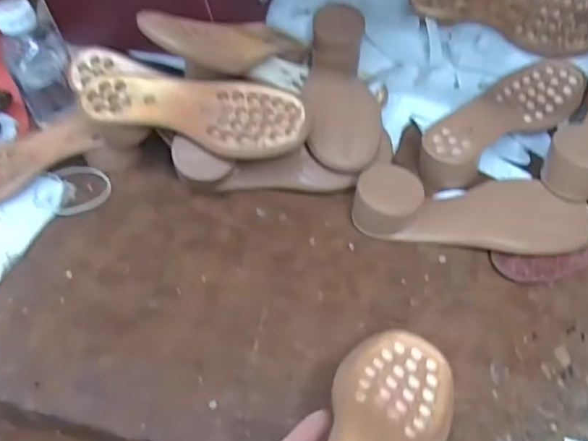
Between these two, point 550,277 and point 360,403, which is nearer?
point 360,403

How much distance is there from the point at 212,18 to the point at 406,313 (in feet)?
1.316

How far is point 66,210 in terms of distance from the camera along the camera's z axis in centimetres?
63.8

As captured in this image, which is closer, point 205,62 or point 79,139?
point 205,62

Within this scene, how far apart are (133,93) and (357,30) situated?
0.279 meters

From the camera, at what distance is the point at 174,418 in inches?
18.88

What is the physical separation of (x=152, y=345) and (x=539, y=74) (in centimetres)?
54.5

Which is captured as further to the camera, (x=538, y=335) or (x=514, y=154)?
(x=514, y=154)

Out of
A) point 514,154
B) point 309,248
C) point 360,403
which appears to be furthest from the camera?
point 514,154

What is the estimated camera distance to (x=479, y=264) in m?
0.546

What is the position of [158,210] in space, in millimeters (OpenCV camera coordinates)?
(-147, -12, 628)

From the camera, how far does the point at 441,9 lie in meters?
0.694

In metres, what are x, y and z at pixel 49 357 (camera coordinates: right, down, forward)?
(-0.221, 0.124, 0.530)

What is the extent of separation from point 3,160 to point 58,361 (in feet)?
0.905

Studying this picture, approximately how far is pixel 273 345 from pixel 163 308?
0.379 feet

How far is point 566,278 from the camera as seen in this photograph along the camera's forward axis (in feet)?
1.733

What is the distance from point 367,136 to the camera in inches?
24.05

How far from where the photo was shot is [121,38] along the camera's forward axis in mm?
778

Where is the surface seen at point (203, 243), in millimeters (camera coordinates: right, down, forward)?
(-94, 24, 596)

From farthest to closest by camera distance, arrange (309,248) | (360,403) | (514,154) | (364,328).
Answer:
(514,154), (309,248), (364,328), (360,403)

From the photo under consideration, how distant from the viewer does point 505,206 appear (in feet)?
1.919

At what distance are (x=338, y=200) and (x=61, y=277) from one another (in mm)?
292

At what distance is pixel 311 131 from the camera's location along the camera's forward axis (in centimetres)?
60.5
